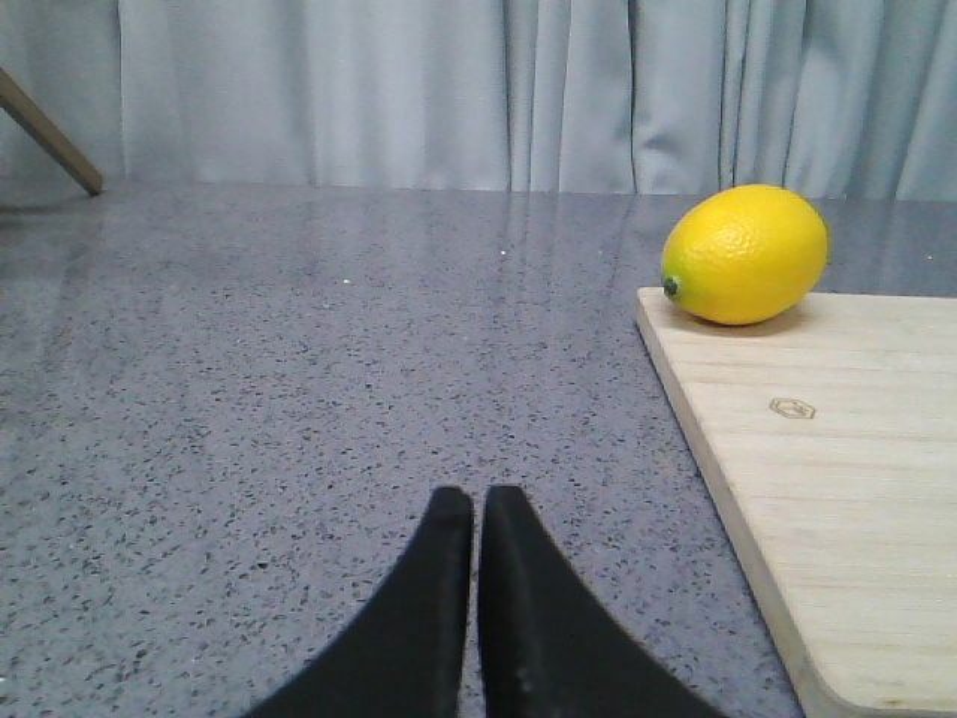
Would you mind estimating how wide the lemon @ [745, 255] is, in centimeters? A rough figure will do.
~8 cm
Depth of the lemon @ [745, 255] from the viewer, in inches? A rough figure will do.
~13 in
